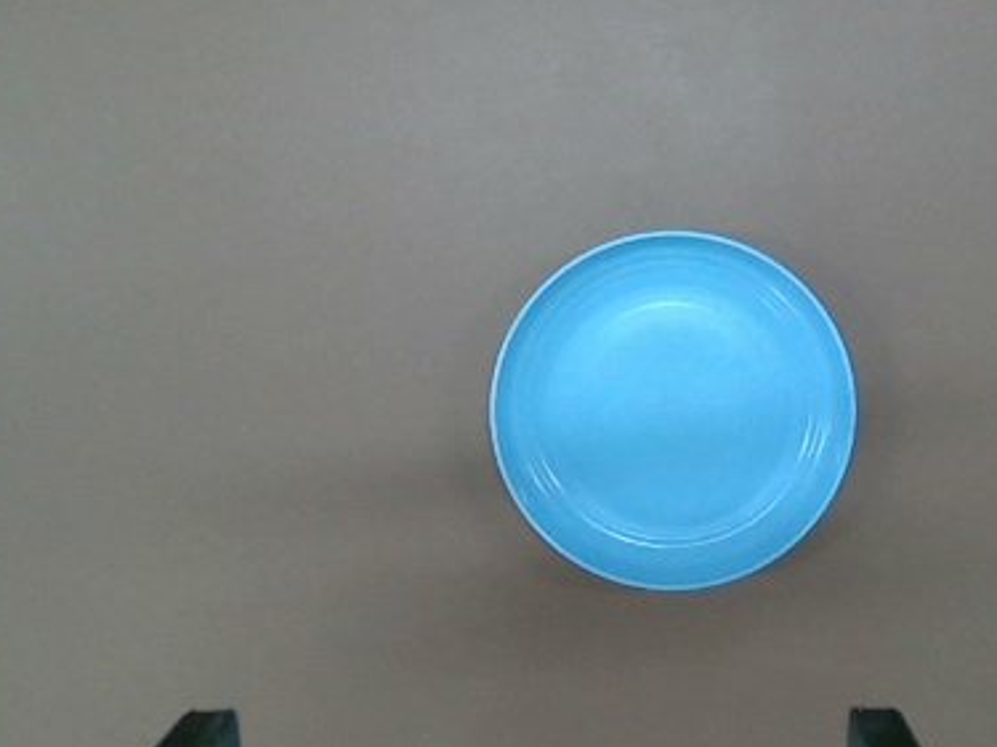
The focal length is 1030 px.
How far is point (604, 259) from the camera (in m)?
0.557
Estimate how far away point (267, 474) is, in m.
0.586
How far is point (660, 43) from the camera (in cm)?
55.7
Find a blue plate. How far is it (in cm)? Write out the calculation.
Position in the image: (671, 389)
Edge pixels: (493, 410), (854, 410)
Size in pixels = 854 - 493 = 361 px
Actual size ~ 19.5 cm
Depth = focal length * actual size / size in pixels = 1030 * 19.5 / 361 = 55.6 cm
